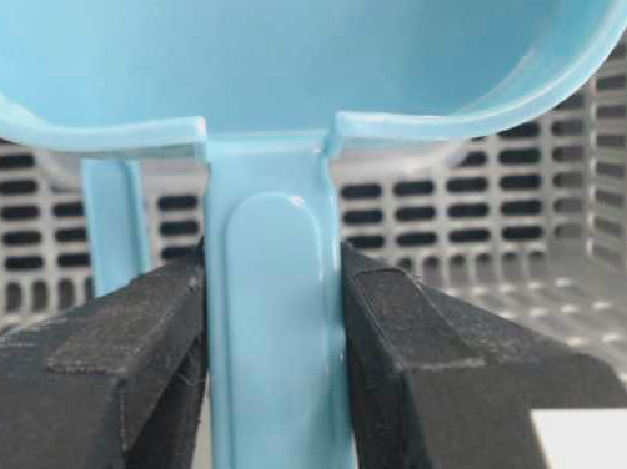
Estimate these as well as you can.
Say which is more distant from the camera: point column 527, row 171 or point column 241, row 152.
point column 527, row 171
Say which is more distant from the camera: point column 184, row 230 or point column 290, row 304.
point column 184, row 230
Say which is more distant from the camera: point column 301, row 40 or point column 255, row 373.
point column 301, row 40
